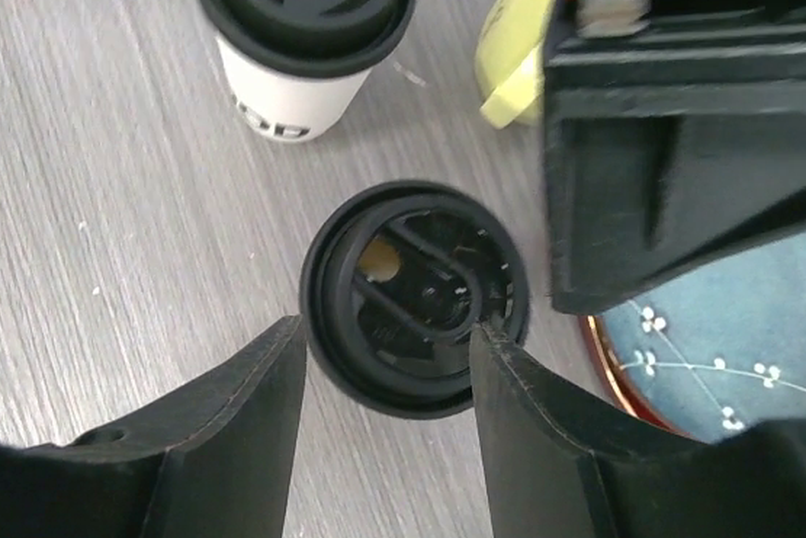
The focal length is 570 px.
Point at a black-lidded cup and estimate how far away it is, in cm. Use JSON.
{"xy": [308, 0], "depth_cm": 20.6}
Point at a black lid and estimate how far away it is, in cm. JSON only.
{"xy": [411, 265], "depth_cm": 20.1}
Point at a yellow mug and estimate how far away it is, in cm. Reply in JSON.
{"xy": [504, 29], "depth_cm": 29.3}
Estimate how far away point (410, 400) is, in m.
0.200
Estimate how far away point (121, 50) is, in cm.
30.6
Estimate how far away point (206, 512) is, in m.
0.074
